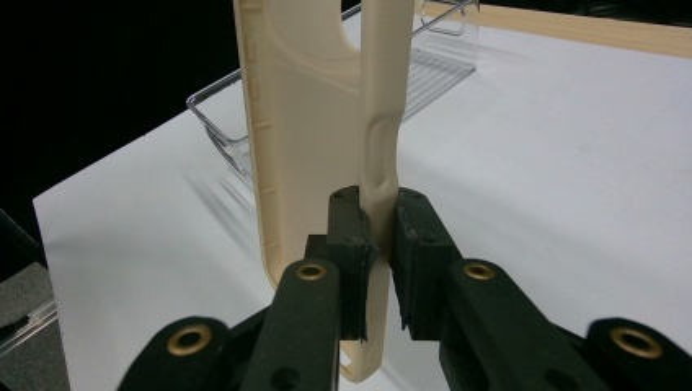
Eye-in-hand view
Along the camera's viewing axis, the surface at (85, 245) is 30.7 cm out.
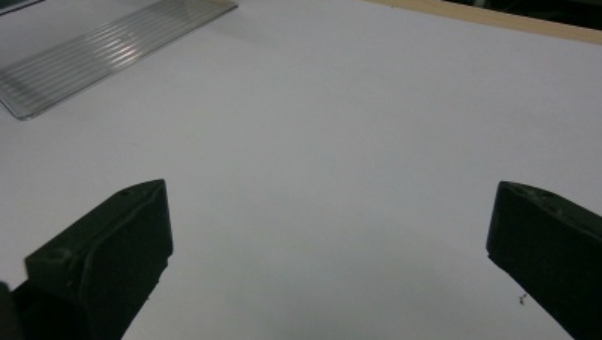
Along the camera's viewing axis, the surface at (74, 55) is 31.6 cm out.
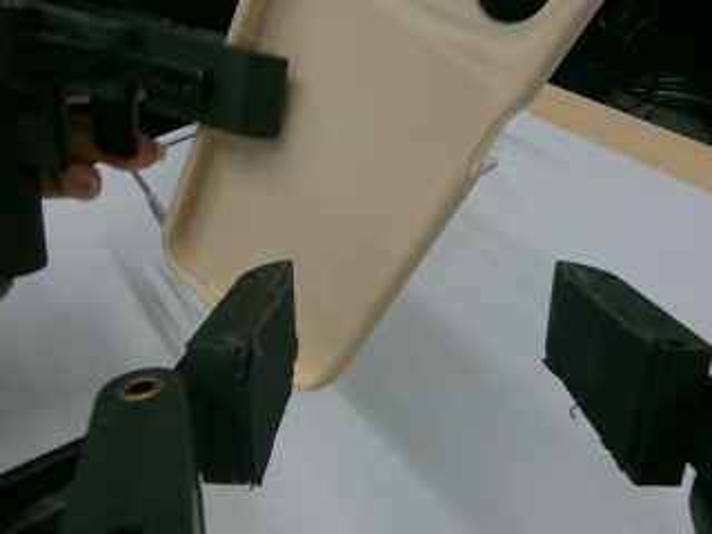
Along the camera's viewing axis, the surface at (170, 350) is 29.4 cm out.
